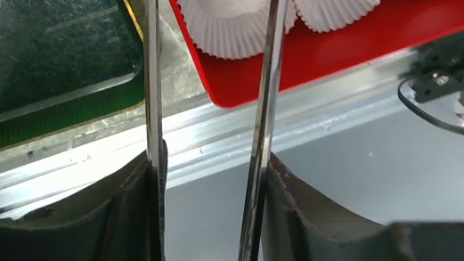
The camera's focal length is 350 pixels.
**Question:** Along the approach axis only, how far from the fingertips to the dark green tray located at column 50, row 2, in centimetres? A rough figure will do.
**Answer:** 9 centimetres

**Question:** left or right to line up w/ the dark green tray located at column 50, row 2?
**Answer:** Left

